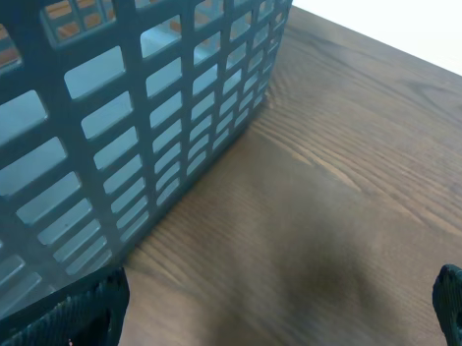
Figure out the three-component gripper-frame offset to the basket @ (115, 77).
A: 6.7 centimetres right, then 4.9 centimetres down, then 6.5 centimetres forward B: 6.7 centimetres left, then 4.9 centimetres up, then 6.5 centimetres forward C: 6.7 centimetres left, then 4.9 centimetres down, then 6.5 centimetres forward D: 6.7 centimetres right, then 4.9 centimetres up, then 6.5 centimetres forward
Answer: B
